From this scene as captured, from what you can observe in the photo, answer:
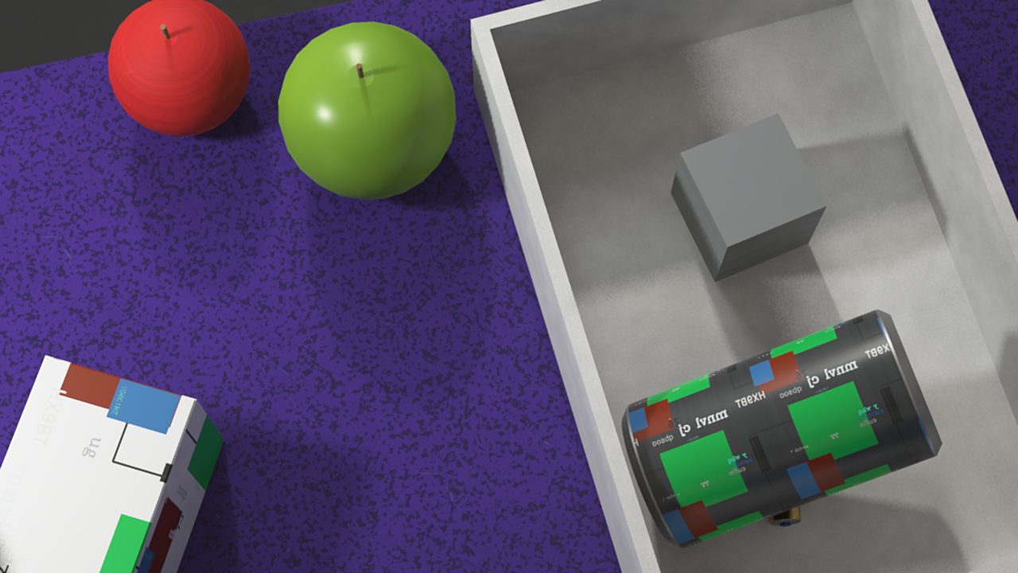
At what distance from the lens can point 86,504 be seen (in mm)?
697

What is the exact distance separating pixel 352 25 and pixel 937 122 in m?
0.269

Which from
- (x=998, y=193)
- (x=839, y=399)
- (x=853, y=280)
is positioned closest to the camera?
(x=839, y=399)

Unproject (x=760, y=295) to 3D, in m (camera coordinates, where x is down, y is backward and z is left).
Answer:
(0.004, -0.798, -0.118)

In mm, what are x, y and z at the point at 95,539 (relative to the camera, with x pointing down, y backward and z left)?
(103, -692, 168)

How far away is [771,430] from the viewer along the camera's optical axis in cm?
69.7

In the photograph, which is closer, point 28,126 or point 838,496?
point 838,496

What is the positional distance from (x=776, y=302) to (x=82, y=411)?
0.318m

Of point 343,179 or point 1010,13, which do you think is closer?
point 343,179

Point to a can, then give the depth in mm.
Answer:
(779, 430), 696 mm

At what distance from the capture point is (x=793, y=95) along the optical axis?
83.1cm

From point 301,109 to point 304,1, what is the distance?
111.6 centimetres

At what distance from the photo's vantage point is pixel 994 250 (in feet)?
2.458

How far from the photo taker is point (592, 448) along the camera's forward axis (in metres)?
0.746

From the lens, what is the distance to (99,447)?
0.704 meters

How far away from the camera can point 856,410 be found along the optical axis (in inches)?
27.15

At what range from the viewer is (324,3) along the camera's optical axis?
6.050 ft

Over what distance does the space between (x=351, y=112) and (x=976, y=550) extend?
33.9 cm
